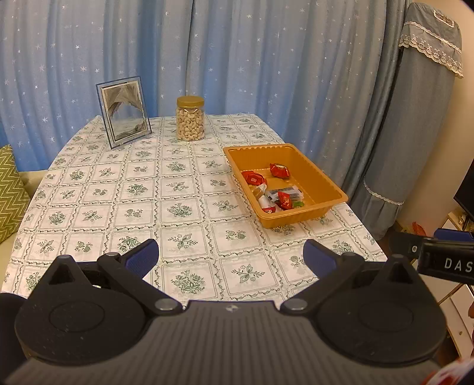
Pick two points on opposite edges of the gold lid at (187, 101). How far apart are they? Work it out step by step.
True size ≈ 9.0 cm
Edges: (176, 102), (204, 101)
Size in pixels = √((204 − 176)² + (102 − 101)²) = 28 px
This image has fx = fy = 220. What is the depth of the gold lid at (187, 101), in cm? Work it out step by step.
Distance = focal length × true size / size in pixels = 220 × 9.0 / 28 = 70.7 cm
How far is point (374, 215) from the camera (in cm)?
130.1
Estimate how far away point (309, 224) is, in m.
0.453
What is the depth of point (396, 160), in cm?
105.8
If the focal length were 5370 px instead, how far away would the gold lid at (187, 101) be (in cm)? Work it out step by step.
Distance = focal length × true size / size in pixels = 5370 × 9.0 / 28 = 1726.1 cm
